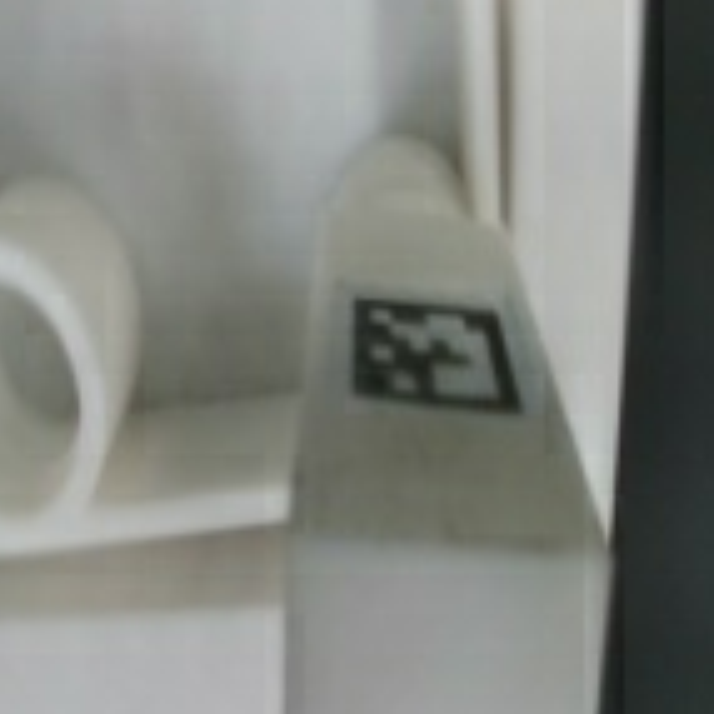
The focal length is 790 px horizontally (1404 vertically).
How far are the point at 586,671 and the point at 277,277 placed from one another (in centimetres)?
9.8

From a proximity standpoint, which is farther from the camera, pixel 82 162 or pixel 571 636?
pixel 82 162

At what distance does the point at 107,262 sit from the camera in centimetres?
15.4

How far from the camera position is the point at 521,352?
103 mm

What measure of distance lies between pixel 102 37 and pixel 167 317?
0.105 feet

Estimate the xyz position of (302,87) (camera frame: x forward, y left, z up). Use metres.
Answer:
(0.155, 0.010, 0.029)

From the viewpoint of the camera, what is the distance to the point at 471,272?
4.75 inches

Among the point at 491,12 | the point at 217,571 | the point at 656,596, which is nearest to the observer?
the point at 491,12

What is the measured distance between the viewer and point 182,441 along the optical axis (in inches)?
6.31

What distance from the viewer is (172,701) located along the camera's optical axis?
156 mm

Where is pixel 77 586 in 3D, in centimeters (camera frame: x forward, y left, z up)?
(15.4, 5.2, -2.4)

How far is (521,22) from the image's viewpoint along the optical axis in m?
0.127

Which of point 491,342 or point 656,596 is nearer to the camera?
point 491,342

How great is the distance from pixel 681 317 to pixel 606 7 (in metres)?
0.057

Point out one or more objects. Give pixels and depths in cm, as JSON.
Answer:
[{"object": "white bar", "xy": [456, 606], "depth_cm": 7.6}]

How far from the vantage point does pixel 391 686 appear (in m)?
0.078

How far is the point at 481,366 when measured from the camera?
100 millimetres
